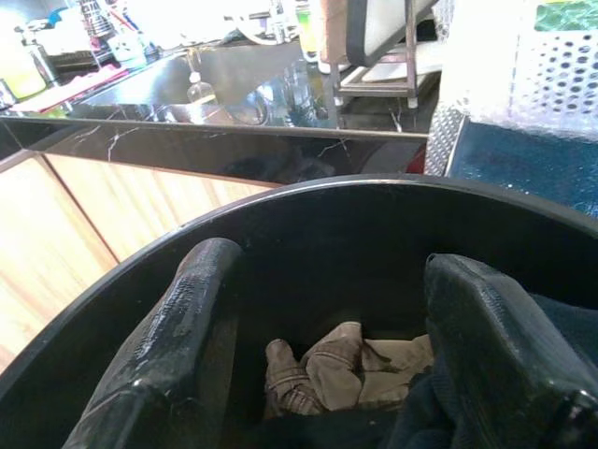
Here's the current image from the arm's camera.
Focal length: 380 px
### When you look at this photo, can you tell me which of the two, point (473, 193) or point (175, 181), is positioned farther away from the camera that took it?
Point (175, 181)

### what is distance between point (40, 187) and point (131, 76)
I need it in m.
Around 0.384 metres

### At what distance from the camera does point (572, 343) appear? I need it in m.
Around 0.061 metres

